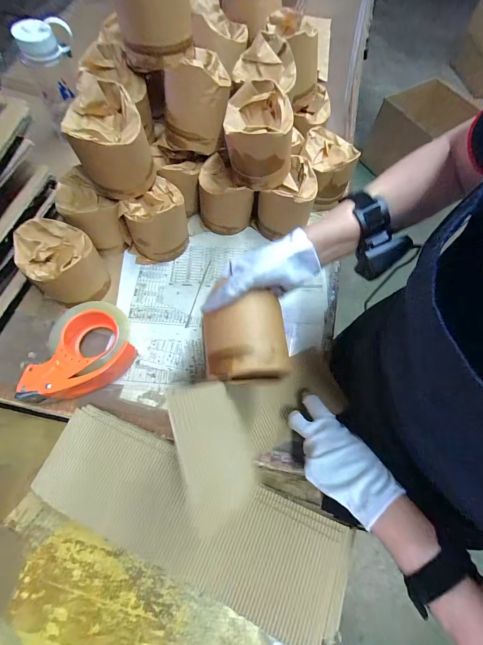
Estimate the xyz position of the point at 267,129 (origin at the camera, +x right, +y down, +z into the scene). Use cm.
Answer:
(3.7, -27.2, 40.6)

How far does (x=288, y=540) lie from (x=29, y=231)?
21.78 inches

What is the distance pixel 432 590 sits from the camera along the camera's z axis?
0.864 feet

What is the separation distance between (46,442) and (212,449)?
24.3cm

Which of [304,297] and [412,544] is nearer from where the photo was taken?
[412,544]

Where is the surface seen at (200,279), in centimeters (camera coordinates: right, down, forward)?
(-7.5, -8.0, 53.5)

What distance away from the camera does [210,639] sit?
348 mm

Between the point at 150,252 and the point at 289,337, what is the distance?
11.65 inches

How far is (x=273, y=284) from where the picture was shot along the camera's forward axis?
34.1 cm

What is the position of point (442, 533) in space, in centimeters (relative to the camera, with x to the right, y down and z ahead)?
(20.2, 21.1, 28.9)

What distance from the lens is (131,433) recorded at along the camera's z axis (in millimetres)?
398

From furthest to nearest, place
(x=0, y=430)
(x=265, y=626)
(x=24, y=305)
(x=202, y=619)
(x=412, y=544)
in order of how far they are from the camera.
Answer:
(x=24, y=305)
(x=0, y=430)
(x=202, y=619)
(x=265, y=626)
(x=412, y=544)

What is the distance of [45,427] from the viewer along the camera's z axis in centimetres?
42.9

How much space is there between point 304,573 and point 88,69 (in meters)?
0.77

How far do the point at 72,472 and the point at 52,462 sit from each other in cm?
3.5

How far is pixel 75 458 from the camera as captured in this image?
1.256 ft

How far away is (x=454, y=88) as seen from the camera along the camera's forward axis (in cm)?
181.2

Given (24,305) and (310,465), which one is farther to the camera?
(24,305)

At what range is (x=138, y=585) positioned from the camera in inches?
14.29

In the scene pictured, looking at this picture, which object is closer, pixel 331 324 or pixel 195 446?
pixel 195 446

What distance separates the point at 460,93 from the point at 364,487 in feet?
8.43

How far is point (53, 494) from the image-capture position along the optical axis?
14.33 inches

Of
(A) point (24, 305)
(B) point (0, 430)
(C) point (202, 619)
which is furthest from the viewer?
(A) point (24, 305)
